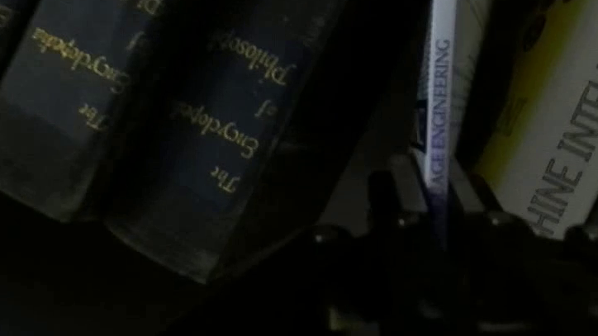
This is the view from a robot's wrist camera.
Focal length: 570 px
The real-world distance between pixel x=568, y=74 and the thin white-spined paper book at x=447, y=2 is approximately 131 mm.
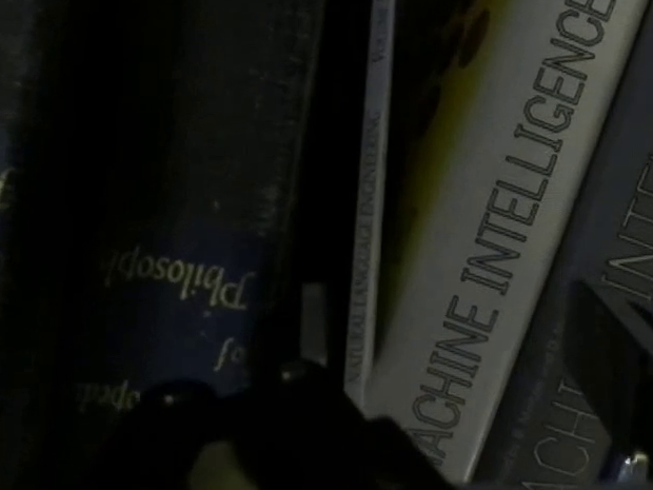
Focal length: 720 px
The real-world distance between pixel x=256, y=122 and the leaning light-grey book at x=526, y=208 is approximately 105 mm.
